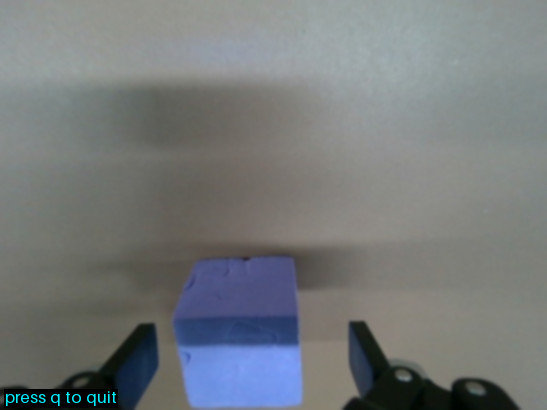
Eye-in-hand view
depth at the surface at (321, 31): 5.9 inches
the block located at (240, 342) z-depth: 5.6 inches
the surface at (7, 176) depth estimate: 6.9 inches
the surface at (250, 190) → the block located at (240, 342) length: 3.0 inches
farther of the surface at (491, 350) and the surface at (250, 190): The surface at (491, 350)
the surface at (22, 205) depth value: 7.1 inches
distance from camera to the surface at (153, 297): 8.0 inches
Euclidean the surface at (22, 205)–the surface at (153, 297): 3.5 inches
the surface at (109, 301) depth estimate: 8.0 inches
